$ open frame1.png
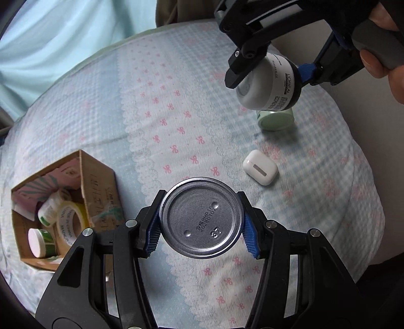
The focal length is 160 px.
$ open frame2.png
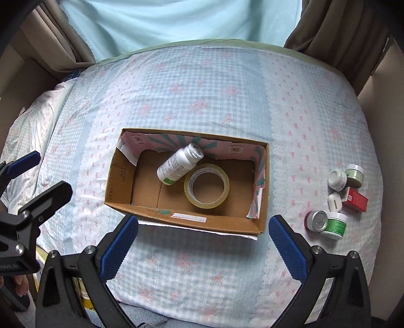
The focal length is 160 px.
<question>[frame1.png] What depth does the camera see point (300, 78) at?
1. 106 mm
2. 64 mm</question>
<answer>1</answer>
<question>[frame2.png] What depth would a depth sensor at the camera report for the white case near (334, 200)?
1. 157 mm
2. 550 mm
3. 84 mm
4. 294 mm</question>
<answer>4</answer>
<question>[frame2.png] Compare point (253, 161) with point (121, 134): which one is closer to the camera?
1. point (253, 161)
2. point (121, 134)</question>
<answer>2</answer>
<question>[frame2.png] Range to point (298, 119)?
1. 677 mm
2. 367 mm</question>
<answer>2</answer>
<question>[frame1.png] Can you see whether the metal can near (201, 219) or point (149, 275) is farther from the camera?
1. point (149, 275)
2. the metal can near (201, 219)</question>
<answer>1</answer>
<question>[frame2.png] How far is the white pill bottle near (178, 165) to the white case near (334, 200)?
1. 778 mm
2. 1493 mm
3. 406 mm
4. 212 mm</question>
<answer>3</answer>
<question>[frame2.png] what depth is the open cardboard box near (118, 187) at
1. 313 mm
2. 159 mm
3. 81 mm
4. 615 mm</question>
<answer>1</answer>
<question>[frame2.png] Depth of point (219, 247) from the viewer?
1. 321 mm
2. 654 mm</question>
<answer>1</answer>
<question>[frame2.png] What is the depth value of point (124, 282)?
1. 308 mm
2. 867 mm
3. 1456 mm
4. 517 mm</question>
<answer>1</answer>
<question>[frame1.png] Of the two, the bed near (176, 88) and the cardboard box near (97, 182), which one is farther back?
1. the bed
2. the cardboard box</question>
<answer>1</answer>
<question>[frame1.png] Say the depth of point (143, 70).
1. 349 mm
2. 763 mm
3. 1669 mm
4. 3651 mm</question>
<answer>1</answer>
